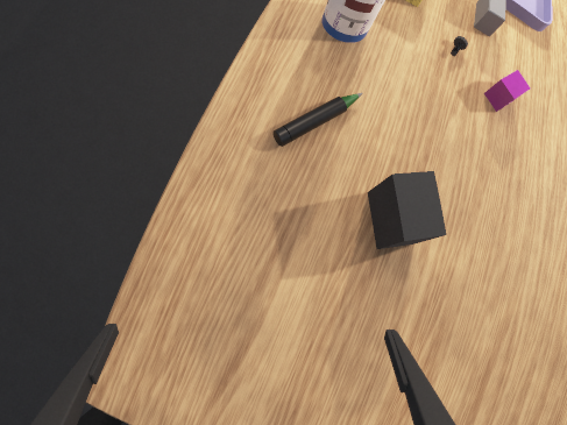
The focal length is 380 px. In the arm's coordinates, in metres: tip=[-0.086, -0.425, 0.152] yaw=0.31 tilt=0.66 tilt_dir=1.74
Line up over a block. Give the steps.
Block: pixel (406, 210)
Spot straight below the gripper: (239, 308)
Offset right in the picture: about 0.138 m
Offset up in the picture: about 0.084 m
Picture right, in the arm's axes = (cos(yaw), sin(yaw)) = (cos(0.31), sin(0.31)) = (0.952, 0.305)
Picture up, in the arm's axes = (-sin(yaw), cos(yaw)) = (-0.305, 0.952)
Move = offset right * picture right + offset up * picture up = 0.138 * (0.952, 0.305) + 0.084 * (-0.305, 0.952) = (0.106, 0.122) m
New position = tip + move = (-0.086, -0.425) + (0.106, 0.122) = (0.020, -0.303) m
Distance to move = sqrt(0.106^2 + 0.122^2) = 0.162 m
Lined up before moving (within 0.02 m)? 0.162 >= 0.02, so no
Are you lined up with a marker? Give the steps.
Marker: pixel (313, 119)
Spot straight below the gripper: (239, 308)
Offset right in the picture: about 0.068 m
Offset up in the picture: about 0.183 m
Picture right, in the arm's axes = (cos(yaw), sin(yaw)) = (cos(0.31), sin(0.31)) = (0.952, 0.305)
Picture up, in the arm's axes = (-sin(yaw), cos(yaw)) = (-0.305, 0.952)
Move = offset right * picture right + offset up * picture up = 0.068 * (0.952, 0.305) + 0.183 * (-0.305, 0.952) = (0.009, 0.195) m
New position = tip + move = (-0.086, -0.425) + (0.009, 0.195) = (-0.077, -0.230) m
Distance to move = sqrt(0.009^2 + 0.195^2) = 0.195 m
Lined up (within 0.02 m)? 0.195 >= 0.02, so no
